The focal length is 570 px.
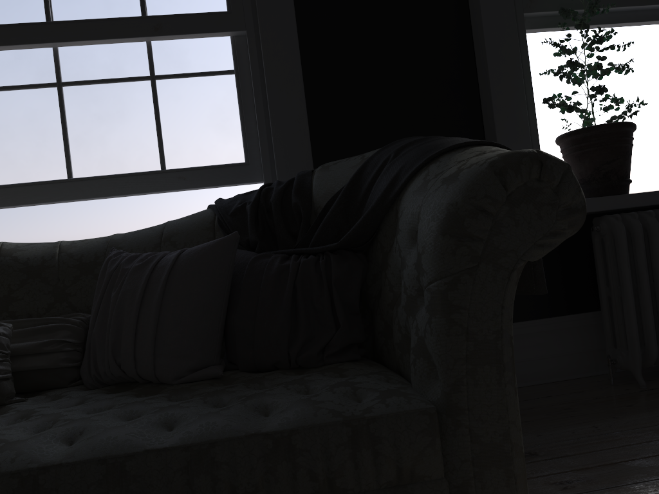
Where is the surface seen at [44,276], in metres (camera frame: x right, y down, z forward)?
(-1.02, 0.07, 2.04)

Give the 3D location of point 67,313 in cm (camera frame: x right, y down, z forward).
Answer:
(-92, 19, 200)

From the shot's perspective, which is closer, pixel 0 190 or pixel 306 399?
pixel 306 399

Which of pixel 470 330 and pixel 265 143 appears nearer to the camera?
pixel 470 330

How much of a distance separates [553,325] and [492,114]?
113 cm

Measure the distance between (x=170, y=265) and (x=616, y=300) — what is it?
2.13 m

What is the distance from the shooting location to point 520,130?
2.86 metres

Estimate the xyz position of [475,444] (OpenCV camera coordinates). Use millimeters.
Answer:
(309, 392, 1203)

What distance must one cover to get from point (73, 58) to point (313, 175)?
56.5 inches

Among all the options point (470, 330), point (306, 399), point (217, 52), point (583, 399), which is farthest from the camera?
point (217, 52)

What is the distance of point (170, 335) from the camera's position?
1662 mm

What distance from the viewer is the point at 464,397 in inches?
47.4

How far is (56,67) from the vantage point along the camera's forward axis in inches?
105

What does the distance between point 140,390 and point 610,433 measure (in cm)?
167

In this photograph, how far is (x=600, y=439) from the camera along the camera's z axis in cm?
206

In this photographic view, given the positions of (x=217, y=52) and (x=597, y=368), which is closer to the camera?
(x=217, y=52)

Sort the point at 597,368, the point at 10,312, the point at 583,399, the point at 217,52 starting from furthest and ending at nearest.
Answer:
the point at 597,368 → the point at 217,52 → the point at 583,399 → the point at 10,312

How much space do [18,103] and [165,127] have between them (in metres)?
0.67

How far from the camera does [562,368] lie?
2.96m

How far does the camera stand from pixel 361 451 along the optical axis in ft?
3.84

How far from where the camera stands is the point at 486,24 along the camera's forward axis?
9.36 feet

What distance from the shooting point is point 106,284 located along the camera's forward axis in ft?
6.08

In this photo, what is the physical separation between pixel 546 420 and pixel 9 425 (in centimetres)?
194
